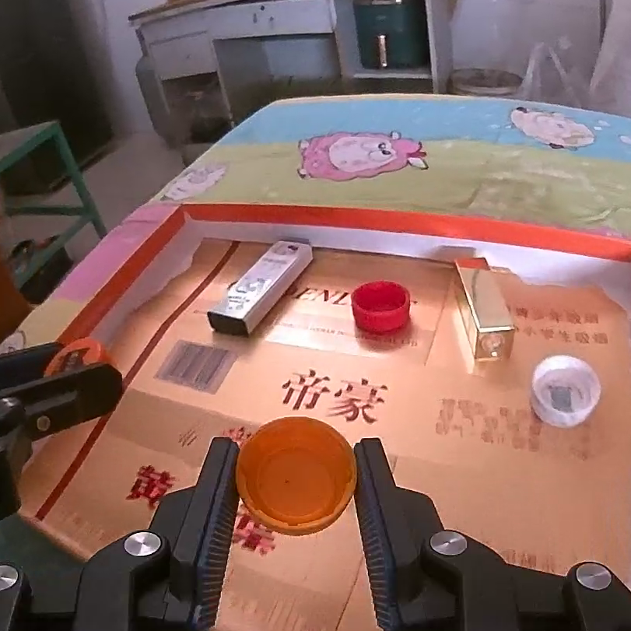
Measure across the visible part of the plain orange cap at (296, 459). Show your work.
True size ≈ 3.1 cm
Edge pixels: (296, 416), (296, 536)
Apparent size = 536 - 416 = 120 px
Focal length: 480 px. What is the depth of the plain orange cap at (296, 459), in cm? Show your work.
Depth = focal length × true size / apparent size = 480 × 3.1 / 120 = 12.4 cm
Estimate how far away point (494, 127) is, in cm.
41.3
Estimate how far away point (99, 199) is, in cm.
206.9
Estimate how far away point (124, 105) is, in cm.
254.2
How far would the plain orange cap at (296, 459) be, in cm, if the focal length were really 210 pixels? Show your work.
Depth = focal length × true size / apparent size = 210 × 3.1 / 120 = 5.4 cm
